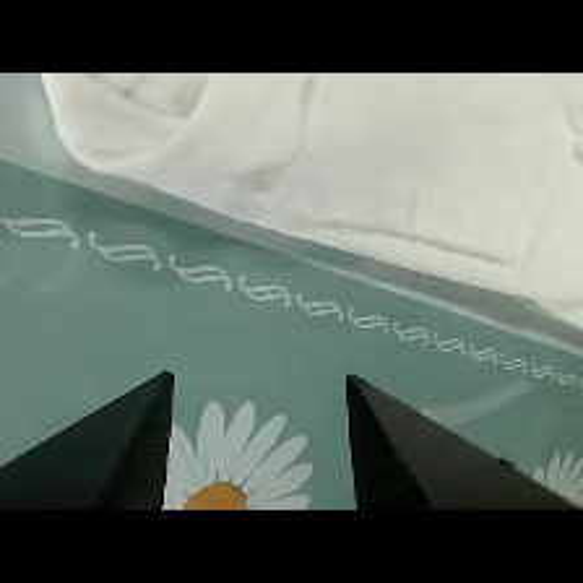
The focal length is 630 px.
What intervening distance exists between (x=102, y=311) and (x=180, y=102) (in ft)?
0.289

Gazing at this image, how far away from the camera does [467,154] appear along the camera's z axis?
1.116 feet

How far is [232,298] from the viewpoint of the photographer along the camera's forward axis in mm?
281

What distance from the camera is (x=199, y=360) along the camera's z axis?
0.279 meters

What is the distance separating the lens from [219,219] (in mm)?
268

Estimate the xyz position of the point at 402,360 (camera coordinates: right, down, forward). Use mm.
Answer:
(73, 33, 352)

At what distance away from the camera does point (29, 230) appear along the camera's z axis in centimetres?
22.7

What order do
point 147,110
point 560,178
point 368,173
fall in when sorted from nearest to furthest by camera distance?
point 147,110 < point 368,173 < point 560,178

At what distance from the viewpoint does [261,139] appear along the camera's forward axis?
269mm

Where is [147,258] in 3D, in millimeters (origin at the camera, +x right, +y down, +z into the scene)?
(-51, -17, 254)

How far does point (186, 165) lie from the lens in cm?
25.3

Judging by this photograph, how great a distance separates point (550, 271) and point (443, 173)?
12.8cm

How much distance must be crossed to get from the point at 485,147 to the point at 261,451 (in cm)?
20.6

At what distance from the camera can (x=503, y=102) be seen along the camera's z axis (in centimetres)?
34.6

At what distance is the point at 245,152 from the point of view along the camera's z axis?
26.7 centimetres

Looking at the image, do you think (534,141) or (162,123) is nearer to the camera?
(162,123)

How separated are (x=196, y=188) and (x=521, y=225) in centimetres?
22.0

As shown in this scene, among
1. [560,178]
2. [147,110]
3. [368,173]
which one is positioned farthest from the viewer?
[560,178]

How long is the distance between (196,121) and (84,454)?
0.193 metres

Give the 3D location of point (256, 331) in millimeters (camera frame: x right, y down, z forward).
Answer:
(-7, 14, 293)

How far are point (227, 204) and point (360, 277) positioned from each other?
0.087 m

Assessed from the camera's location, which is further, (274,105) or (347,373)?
(347,373)

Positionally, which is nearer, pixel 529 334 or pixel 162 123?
pixel 162 123
